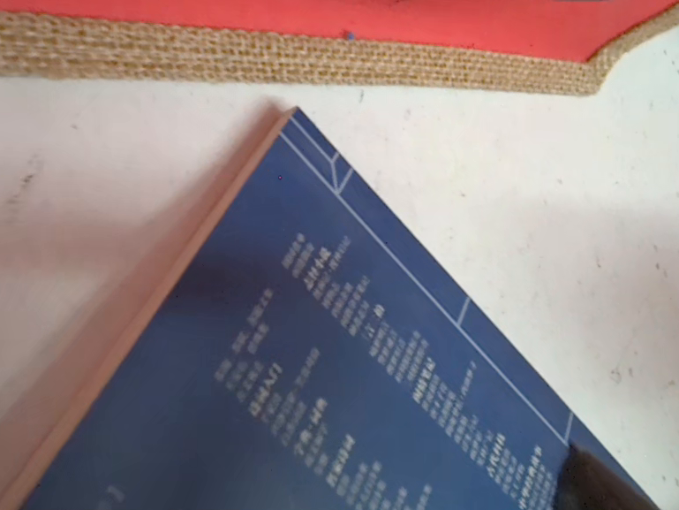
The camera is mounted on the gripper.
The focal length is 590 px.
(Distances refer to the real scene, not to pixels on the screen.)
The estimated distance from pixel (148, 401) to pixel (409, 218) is four inches.
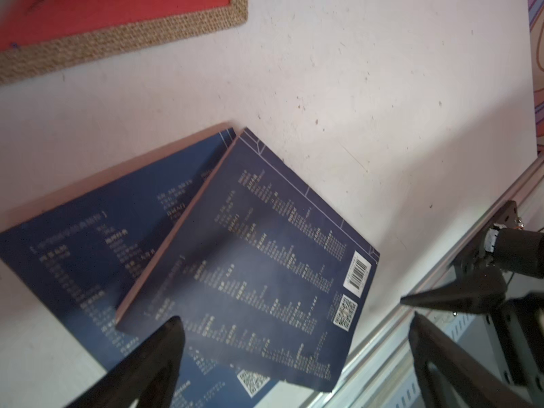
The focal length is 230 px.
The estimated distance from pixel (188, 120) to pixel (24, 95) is three inches.
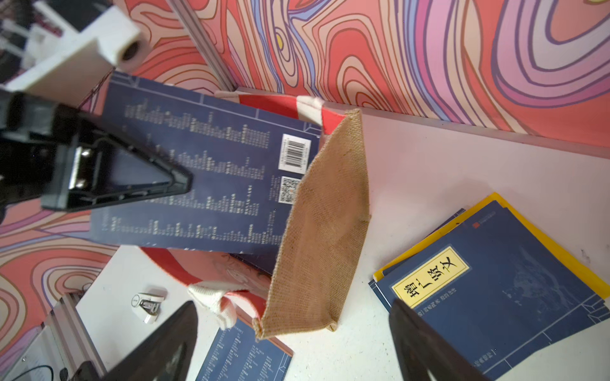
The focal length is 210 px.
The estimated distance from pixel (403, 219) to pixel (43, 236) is thirty-one inches.
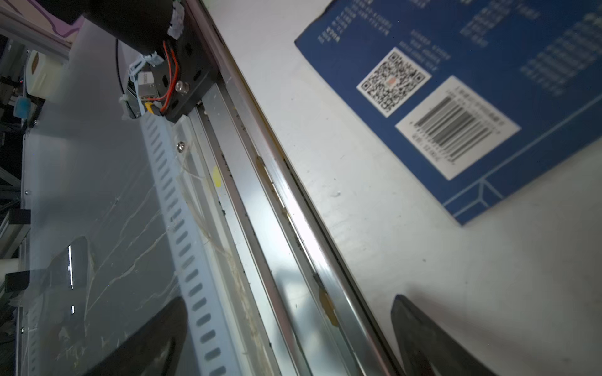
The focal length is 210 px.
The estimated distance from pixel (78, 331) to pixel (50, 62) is twenty inches.
